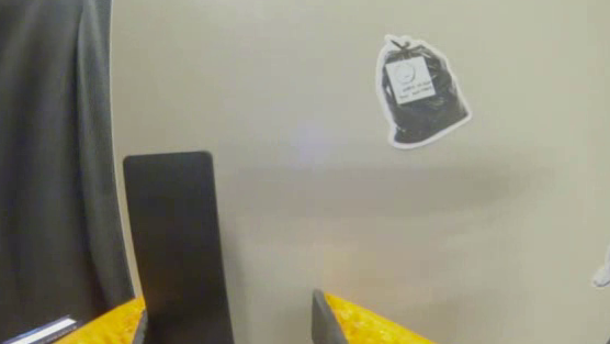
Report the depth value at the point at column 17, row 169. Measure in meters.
0.560 m
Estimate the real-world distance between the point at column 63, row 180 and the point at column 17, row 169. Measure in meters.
0.123 m
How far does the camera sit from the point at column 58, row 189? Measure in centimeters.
65.8 cm
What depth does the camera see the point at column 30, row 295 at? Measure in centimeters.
54.1 cm
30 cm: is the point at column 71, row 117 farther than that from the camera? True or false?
True
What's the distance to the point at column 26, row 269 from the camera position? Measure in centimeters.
54.7 cm
